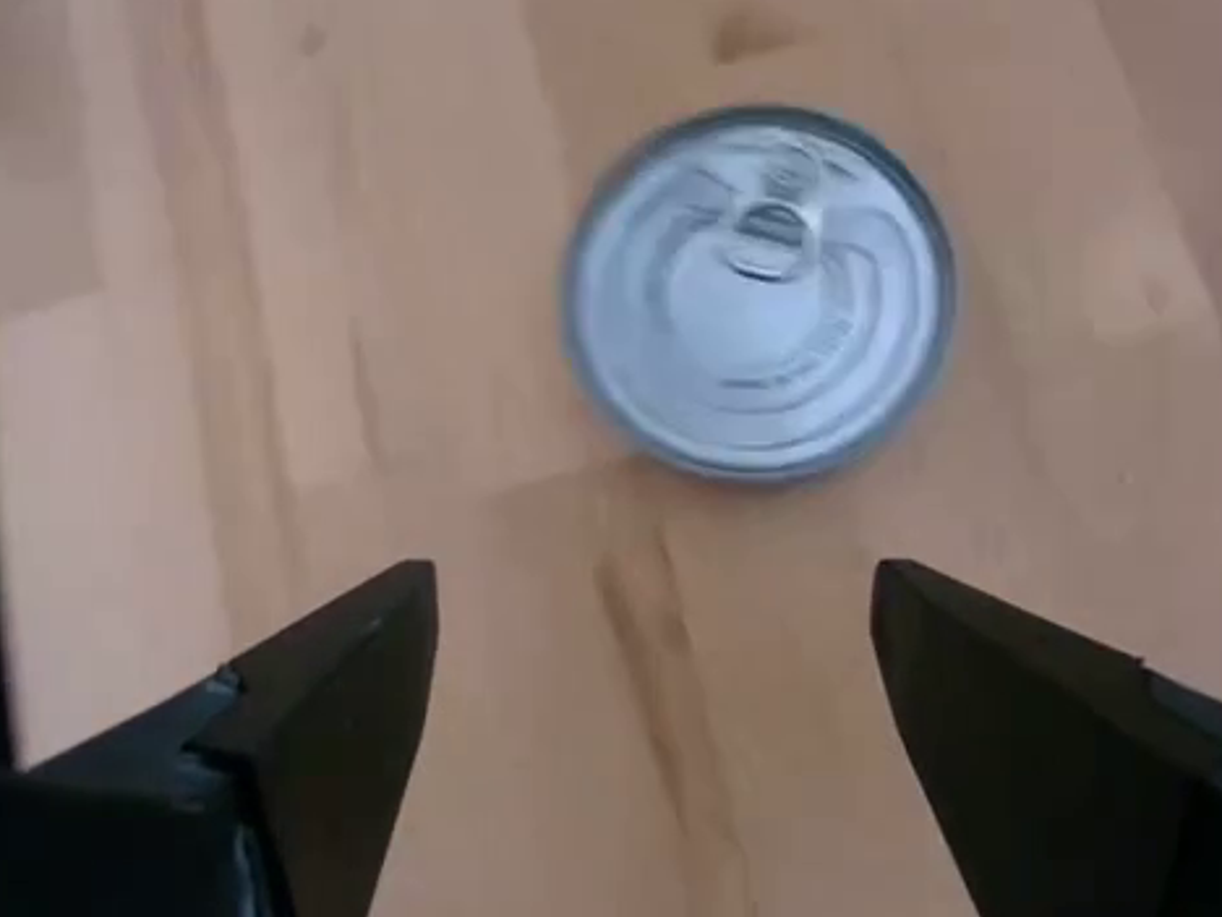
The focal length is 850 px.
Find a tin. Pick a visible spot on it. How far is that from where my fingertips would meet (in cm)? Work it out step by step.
Where the fingertips would meet: at (666, 599), depth ≈ 10.9 cm
Tin: at (755, 293), depth ≈ 19.0 cm
Forward = object depth - fingertip depth = 19.0 - 10.9 = 8.1 cm
Right of the fingertips ≈ 2.8 cm
Down from the fingertips ≈ -5.5 cm
Total distance = sqrt(forward^2 + right^2 + down^2) = sqrt(8.1^2 + 2.8^2 + (-5.5)^2) = 10.2 cm
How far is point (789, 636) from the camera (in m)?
0.209
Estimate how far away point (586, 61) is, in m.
0.235
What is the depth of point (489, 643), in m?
0.221
